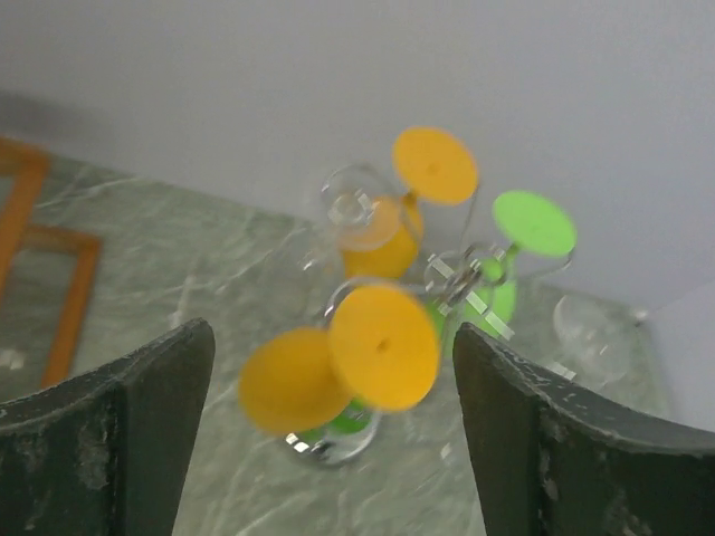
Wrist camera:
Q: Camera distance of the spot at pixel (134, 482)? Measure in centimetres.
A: That's 9.3 cm.
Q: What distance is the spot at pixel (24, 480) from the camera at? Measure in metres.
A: Looks like 0.062 m.
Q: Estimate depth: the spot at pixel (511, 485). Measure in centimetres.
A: The depth is 9.5 cm.
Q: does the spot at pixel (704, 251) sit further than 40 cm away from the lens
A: Yes
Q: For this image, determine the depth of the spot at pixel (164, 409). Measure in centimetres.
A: I'd estimate 10.8 cm.
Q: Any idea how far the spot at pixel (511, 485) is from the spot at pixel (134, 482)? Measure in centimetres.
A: Estimated: 7.4 cm.
